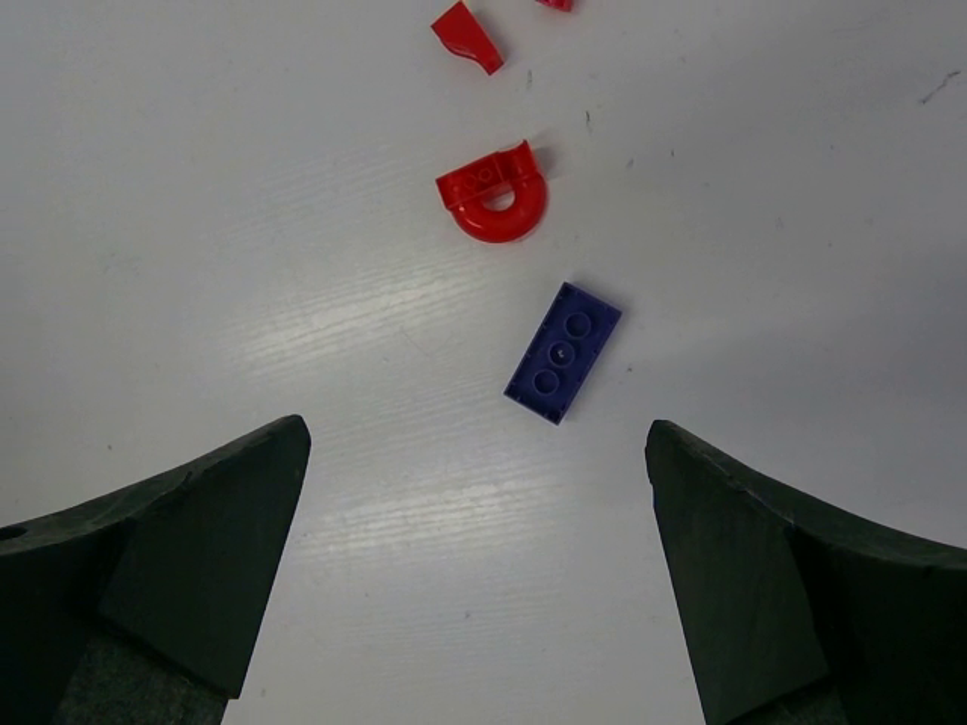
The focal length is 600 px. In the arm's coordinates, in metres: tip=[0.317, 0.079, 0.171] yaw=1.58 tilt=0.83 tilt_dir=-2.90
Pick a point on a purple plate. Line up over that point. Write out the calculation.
Purple plate: at (562, 352)
Where the gripper would land: (563, 375)
Offset right in the picture ≈ 0.000 m
Offset up in the picture ≈ 0.012 m
Picture right, in the arm's axes = (cos(yaw), sin(yaw)) = (cos(1.58), sin(1.58)) = (-0.009, 1.000)
Picture up, in the arm's axes = (-sin(yaw), cos(yaw)) = (-1.000, -0.009)
Move = offset right × picture right + offset up × picture up = 0.000 × (-0.009, 1.000) + 0.012 × (-1.000, -0.009) = (-0.012, 0.000) m
Goal = tip + move = (0.317, 0.079) + (-0.012, 0.000) = (0.305, 0.079) m
Length of the move = √((-0.012)² + 0.000²) = 0.012 m
Lined up to begin with (within 0.02 m)? 0.012 < 0.02, so yes
